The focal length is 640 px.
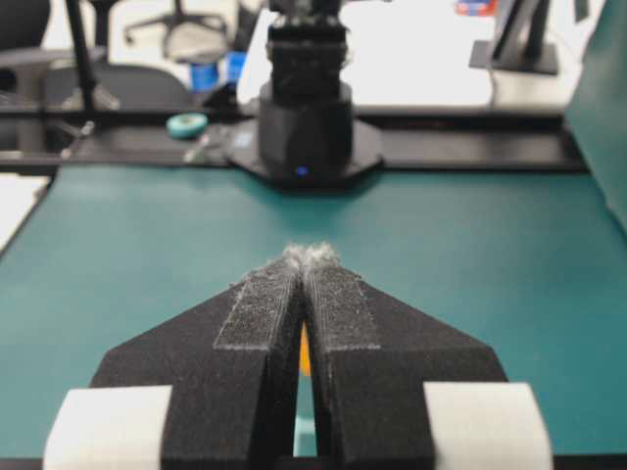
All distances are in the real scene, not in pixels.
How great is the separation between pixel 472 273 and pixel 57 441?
60.1cm

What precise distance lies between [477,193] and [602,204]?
0.154 meters

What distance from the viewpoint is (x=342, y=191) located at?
0.790 metres

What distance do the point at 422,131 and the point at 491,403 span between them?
912 millimetres

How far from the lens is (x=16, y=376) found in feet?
1.629

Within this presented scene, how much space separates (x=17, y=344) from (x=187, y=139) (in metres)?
0.446

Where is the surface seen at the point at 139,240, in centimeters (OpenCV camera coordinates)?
(-18.0, -0.4, 67.4)

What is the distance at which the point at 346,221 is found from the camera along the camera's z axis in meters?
0.725

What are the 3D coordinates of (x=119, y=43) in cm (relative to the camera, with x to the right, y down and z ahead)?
(-113.8, -119.8, 380.0)

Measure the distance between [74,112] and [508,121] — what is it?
0.660 meters

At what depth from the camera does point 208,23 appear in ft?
12.930

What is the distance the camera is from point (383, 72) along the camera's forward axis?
1.194m

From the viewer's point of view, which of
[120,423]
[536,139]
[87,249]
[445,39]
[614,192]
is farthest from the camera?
[445,39]

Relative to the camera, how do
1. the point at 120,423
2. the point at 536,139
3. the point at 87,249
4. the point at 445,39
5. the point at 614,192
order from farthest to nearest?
the point at 445,39
the point at 536,139
the point at 614,192
the point at 87,249
the point at 120,423

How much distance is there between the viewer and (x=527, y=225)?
2.416 ft

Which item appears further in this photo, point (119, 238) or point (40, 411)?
point (119, 238)

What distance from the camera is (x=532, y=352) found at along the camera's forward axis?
89 mm

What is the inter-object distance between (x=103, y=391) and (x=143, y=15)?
4271 mm

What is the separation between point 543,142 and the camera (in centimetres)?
93.4

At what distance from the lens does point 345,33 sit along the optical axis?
0.721 metres

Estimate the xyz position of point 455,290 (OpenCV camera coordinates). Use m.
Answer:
(0.142, 0.045, 0.620)

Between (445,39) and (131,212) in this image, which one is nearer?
(131,212)

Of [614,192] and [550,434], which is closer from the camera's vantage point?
[550,434]
